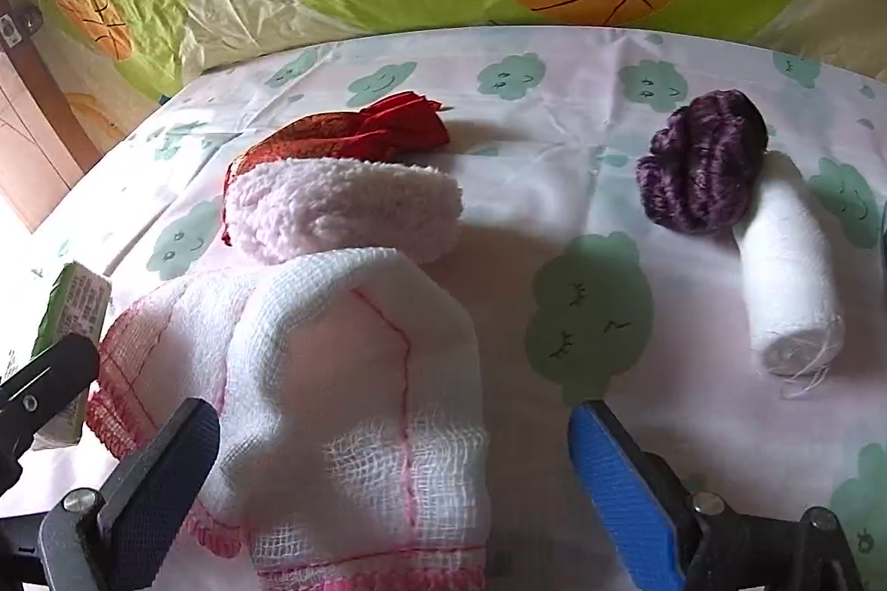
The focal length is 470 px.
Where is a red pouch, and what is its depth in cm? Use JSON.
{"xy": [349, 136], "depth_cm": 21.3}
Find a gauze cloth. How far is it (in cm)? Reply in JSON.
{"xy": [357, 389], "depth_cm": 11.2}
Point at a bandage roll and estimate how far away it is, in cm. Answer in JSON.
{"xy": [791, 276], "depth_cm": 9.8}
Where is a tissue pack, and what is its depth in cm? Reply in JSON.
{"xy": [74, 321], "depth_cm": 13.9}
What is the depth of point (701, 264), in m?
0.142
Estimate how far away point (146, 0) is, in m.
0.384
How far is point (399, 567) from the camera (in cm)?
9.3
